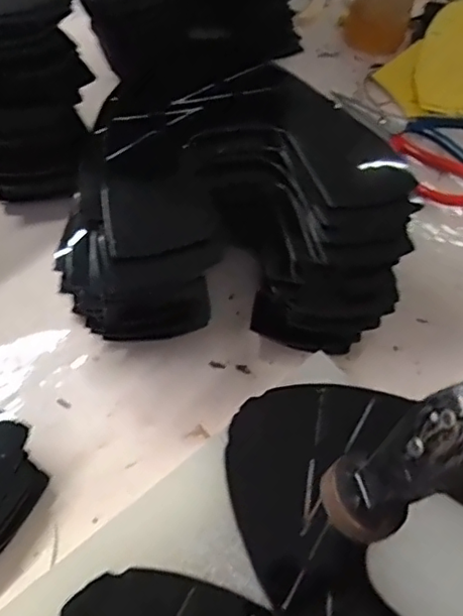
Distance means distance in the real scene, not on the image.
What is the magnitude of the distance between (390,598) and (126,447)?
0.17 m

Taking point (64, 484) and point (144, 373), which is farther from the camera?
point (144, 373)

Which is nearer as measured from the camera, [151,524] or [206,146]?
[151,524]

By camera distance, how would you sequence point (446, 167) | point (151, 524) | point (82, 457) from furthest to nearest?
point (446, 167) > point (82, 457) > point (151, 524)

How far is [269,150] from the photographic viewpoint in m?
0.37

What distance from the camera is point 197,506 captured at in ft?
1.10

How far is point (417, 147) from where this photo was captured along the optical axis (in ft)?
1.75

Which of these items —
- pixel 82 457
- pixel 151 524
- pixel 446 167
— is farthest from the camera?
pixel 446 167

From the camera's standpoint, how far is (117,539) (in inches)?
12.71

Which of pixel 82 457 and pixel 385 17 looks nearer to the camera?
pixel 82 457

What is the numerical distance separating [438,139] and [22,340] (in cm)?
39.8

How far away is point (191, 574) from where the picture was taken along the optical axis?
31.6 centimetres

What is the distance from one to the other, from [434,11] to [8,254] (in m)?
0.52

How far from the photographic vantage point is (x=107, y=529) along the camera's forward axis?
0.33 meters

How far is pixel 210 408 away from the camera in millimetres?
387

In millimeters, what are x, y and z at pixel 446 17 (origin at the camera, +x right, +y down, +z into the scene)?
(230, -312, 617)

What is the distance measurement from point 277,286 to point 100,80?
1.036 ft

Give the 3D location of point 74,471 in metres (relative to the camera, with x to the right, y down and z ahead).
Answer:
(-0.096, 0.099, 0.358)

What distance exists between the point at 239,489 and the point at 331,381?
102mm

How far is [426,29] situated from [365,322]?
1.351 ft

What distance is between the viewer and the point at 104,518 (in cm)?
34.4

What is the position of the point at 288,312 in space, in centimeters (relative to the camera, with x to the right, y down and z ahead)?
(3.7, 0.2, 37.9)

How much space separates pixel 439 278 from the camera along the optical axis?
18.19 inches
